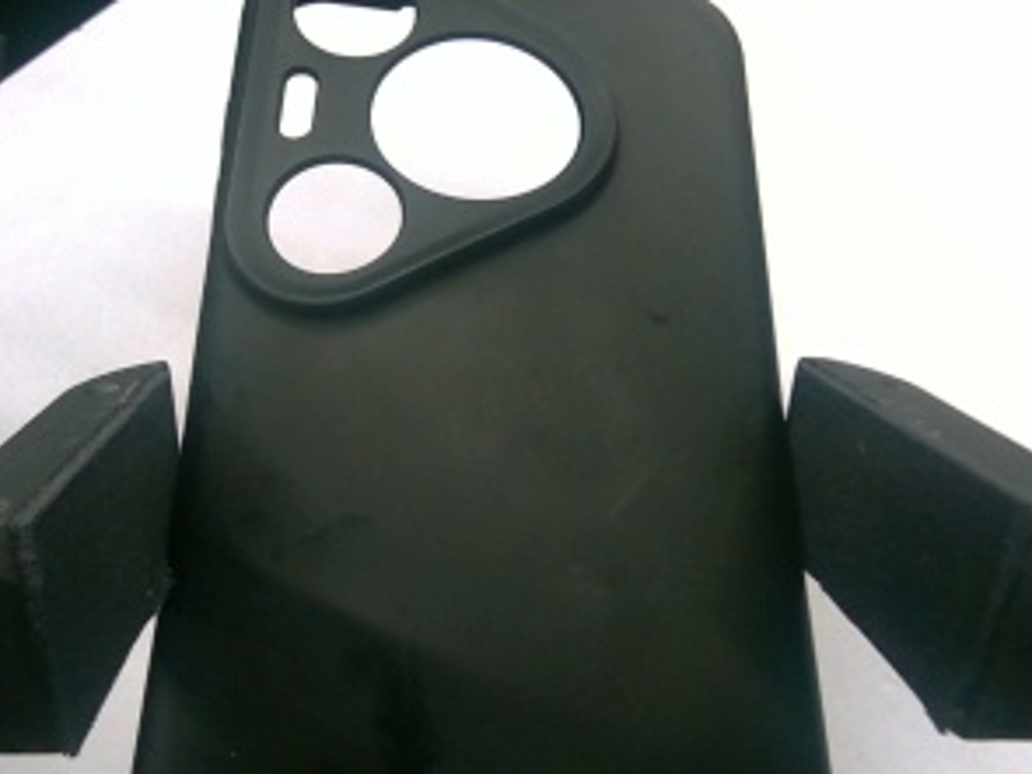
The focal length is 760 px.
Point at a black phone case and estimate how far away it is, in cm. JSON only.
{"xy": [484, 646], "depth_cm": 8.7}
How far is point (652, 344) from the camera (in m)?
0.098
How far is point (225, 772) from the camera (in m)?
0.085
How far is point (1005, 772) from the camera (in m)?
0.142
